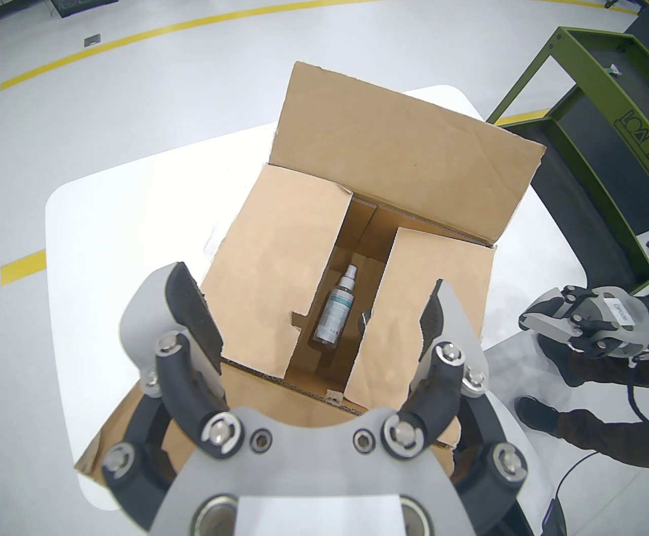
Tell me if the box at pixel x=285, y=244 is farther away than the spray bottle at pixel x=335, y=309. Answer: no
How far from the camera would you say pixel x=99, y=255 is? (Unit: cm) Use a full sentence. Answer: In this image, the depth of pixel x=99, y=255 is roughly 42.1 cm.
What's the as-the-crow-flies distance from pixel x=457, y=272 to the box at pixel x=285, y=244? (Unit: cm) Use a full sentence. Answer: The vector from pixel x=457, y=272 to the box at pixel x=285, y=244 has a length of 20.7 cm.
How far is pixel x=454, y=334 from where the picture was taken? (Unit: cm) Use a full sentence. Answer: From the lens, pixel x=454, y=334 is about 9.1 cm away.
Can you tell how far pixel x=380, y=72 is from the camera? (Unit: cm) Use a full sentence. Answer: From the viewpoint of this photo, pixel x=380, y=72 is 153.0 cm away.
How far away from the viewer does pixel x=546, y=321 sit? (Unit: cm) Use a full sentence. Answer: Looking through the camera, pixel x=546, y=321 is about 24.6 cm away.
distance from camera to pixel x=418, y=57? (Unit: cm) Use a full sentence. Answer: Looking through the camera, pixel x=418, y=57 is about 161.7 cm away.
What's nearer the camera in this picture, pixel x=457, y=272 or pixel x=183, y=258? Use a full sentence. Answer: Looking at pixel x=457, y=272 and pixel x=183, y=258, what sits nearer the lens is pixel x=457, y=272.
